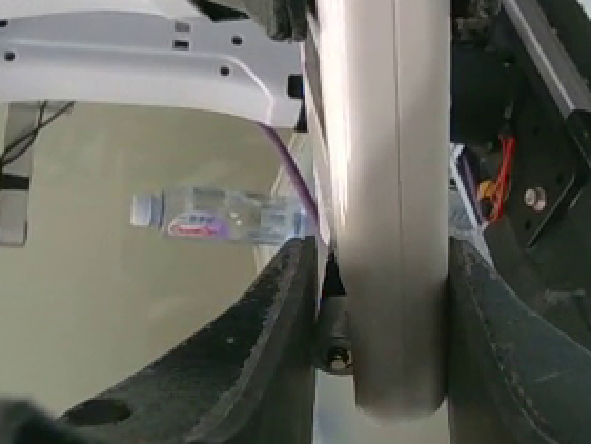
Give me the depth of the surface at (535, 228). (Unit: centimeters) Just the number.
47.6
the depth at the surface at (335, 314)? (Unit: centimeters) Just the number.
13.2
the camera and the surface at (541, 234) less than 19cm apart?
No.
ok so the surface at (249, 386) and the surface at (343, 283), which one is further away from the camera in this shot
surface at (343, 283)
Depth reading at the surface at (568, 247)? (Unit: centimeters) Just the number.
45.0
